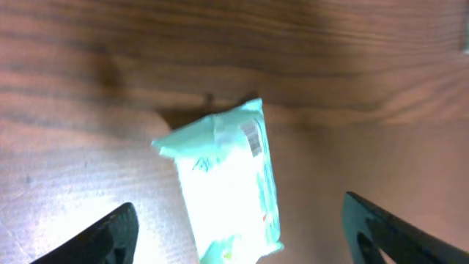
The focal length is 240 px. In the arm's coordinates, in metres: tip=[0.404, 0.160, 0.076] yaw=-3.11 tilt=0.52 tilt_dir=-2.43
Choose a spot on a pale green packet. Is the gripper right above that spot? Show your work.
Pale green packet: pixel (217, 149)
Where the gripper would land: (185, 166)
Offset right in the picture ≈ 0.012 m
Offset up in the picture ≈ 0.019 m
Picture right, in the arm's axes = (cos(yaw), sin(yaw)) = (cos(-3.11), sin(-3.11)) = (-1.000, -0.032)
Picture up, in the arm's axes = (-sin(yaw), cos(yaw)) = (0.032, -1.000)
Move = offset right * picture right + offset up * picture up = 0.012 * (-1.000, -0.032) + 0.019 * (0.032, -1.000) = (-0.011, -0.019) m
New position = tip + move = (0.404, 0.160) + (-0.011, -0.019) = (0.393, 0.141) m
Length of the move = sqrt((-0.011)^2 + (-0.019)^2) = 0.022 m
Lined up (within 0.02 m)? 0.022 >= 0.02, so no
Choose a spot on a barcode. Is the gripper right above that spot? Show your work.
Barcode: pixel (251, 124)
Where the gripper would land: (185, 166)
Offset right in the picture ≈ 0.036 m
Offset up in the picture ≈ 0.032 m
Picture right, in the arm's axes = (cos(yaw), sin(yaw)) = (cos(-3.11), sin(-3.11)) = (-1.000, -0.032)
Picture up, in the arm's axes = (-sin(yaw), cos(yaw)) = (0.032, -1.000)
Move = offset right * picture right + offset up * picture up = 0.036 * (-1.000, -0.032) + 0.032 * (0.032, -1.000) = (-0.035, -0.033) m
New position = tip + move = (0.404, 0.160) + (-0.035, -0.033) = (0.369, 0.127) m
Length of the move = sqrt((-0.035)^2 + (-0.033)^2) = 0.048 m
Lined up (within 0.02 m)? 0.048 >= 0.02, so no
